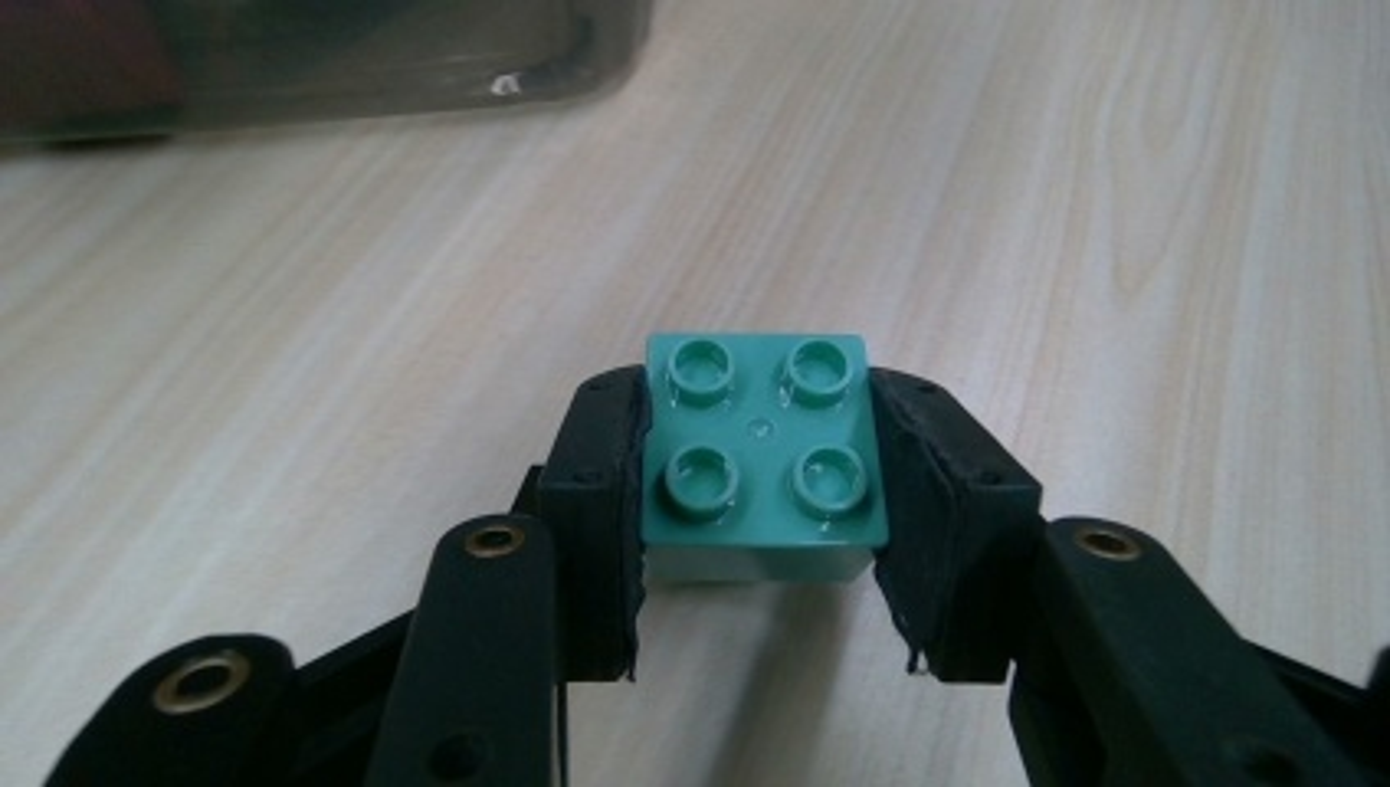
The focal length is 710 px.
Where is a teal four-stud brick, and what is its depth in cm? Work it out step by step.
Position in the image: (762, 457)
Edges: (763, 336), (763, 578)
Apparent size = 578 - 336 = 242 px
Real size ~ 3.2 cm
Depth = focal length * real size / apparent size = 710 * 3.2 / 242 = 9.4 cm
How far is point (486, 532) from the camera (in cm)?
7.1
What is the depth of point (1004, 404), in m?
0.135
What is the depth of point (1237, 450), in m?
0.134
